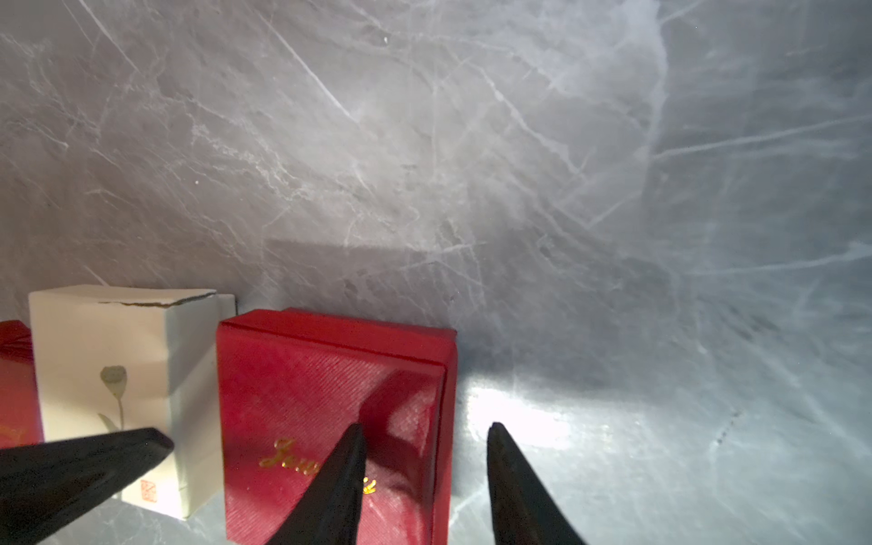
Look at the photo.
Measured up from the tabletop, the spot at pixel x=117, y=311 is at 0.037 m.
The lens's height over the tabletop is 0.123 m.
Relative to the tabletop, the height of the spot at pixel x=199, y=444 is 0.027 m.
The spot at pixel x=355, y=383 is 0.041 m above the tabletop.
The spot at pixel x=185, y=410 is 0.032 m above the tabletop.
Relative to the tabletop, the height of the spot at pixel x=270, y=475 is 0.041 m.
